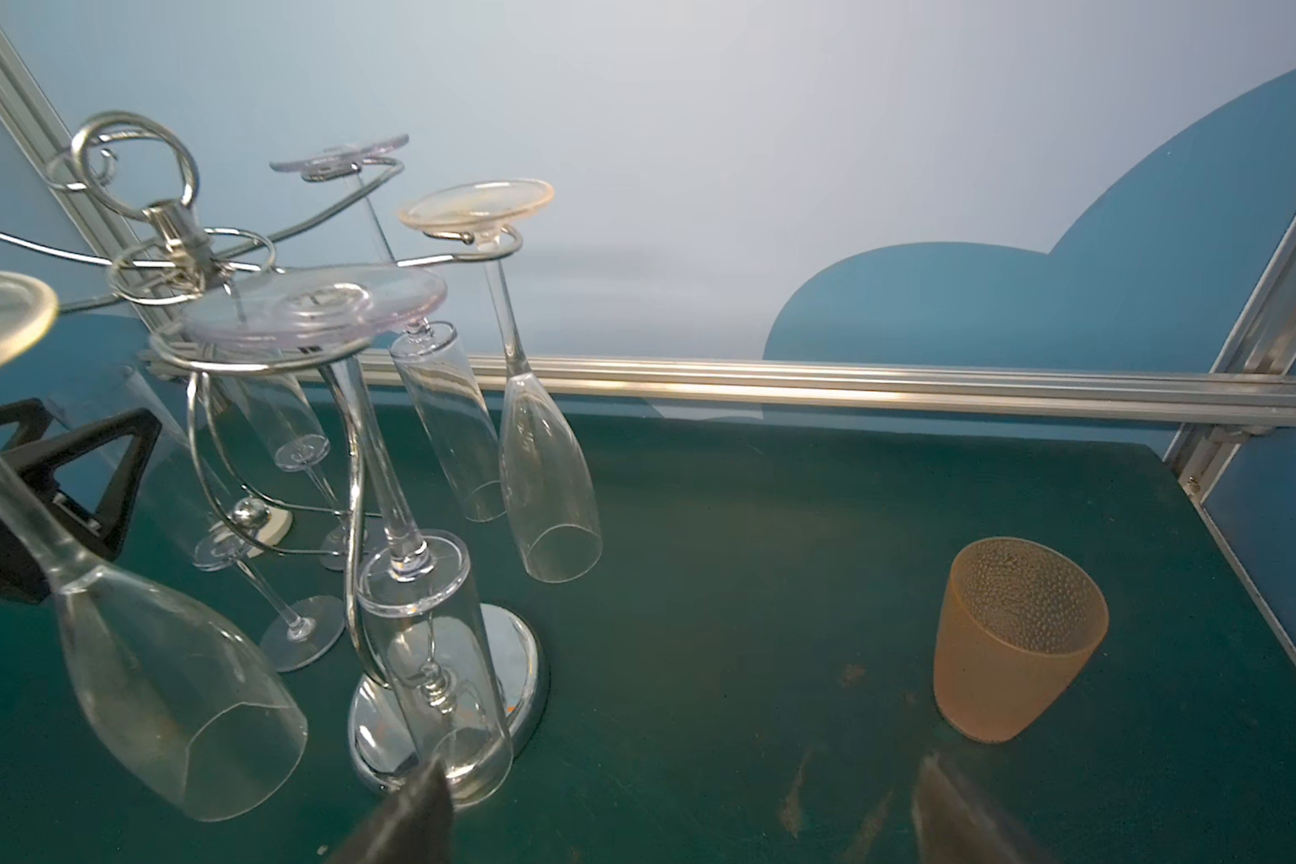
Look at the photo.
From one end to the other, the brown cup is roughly 5 inches.
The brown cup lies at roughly 14 inches from the camera.
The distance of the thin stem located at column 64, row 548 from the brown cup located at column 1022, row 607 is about 18 inches.
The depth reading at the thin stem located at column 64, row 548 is 8 inches.
